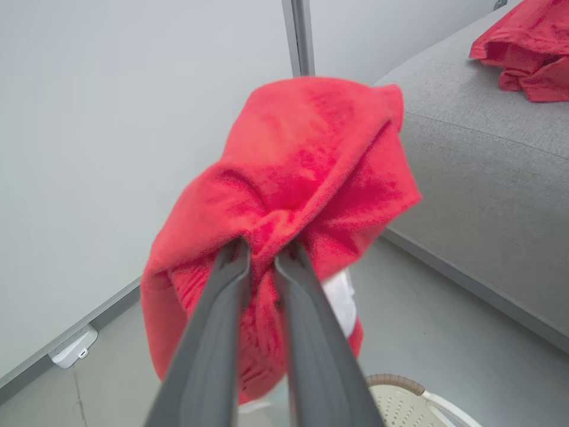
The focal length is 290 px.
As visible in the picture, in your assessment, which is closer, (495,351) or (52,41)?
(52,41)

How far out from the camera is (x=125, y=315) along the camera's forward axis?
659mm

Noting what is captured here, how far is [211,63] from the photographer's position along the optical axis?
0.53m

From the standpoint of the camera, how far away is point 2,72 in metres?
0.34

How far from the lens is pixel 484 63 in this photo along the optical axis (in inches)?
15.77

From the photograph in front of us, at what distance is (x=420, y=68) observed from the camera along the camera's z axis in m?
0.48

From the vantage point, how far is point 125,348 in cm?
60.4

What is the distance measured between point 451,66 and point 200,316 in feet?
1.75

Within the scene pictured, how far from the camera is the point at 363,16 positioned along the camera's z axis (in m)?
0.73

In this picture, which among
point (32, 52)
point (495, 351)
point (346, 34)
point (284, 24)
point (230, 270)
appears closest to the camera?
point (230, 270)

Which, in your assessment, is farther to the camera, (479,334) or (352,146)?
(479,334)

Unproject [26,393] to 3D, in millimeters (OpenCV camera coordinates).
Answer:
(-538, 378, 565)

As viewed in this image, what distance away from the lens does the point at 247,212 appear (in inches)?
3.37

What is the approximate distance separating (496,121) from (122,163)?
0.56 meters

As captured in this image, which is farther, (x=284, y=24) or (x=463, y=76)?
(x=284, y=24)

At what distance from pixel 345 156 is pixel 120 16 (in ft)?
1.62

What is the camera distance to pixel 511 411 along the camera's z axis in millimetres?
432

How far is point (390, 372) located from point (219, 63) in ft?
2.07

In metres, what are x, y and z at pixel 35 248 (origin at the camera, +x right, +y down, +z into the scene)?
(-0.419, 0.060, 0.462)

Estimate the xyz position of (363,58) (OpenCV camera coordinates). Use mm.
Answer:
(220, -434, 804)

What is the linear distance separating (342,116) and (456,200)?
38.6 cm

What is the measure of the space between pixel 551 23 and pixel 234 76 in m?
0.48

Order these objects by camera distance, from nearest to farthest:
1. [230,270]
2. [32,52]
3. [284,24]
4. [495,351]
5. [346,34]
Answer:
[230,270]
[32,52]
[495,351]
[284,24]
[346,34]
